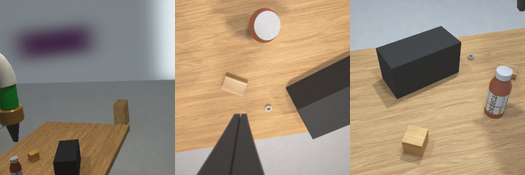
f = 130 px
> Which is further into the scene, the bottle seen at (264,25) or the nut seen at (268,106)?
the nut
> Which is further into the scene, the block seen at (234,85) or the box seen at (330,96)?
the block
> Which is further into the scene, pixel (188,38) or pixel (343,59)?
pixel (343,59)
